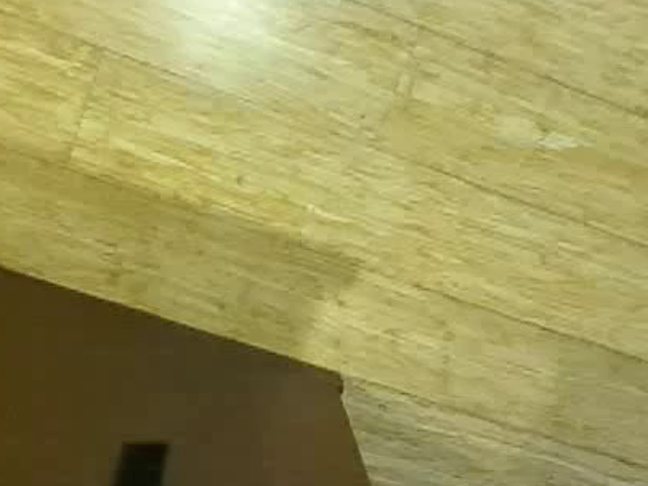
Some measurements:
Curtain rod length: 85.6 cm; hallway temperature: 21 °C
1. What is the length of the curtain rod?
85.6 cm
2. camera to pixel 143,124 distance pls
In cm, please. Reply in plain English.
From the viewpoint of this photo, pixel 143,124 is 132 cm away.
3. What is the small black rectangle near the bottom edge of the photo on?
The dark brown surface
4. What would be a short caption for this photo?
Brown object over a wooden floor
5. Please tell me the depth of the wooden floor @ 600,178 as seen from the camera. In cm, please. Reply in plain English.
The distance between the lens and the wooden floor @ 600,178 is 143 cm.
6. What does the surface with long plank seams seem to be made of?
Wood
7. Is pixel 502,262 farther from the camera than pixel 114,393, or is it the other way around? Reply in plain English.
Ranking pixel 502,262 and pixel 114,393 by depth, the farther comes out as pixel 502,262.
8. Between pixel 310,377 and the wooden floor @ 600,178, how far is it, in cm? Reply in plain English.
A string stretched from the wooden floor @ 600,178 to pixel 310,377 would measure 42 cm.
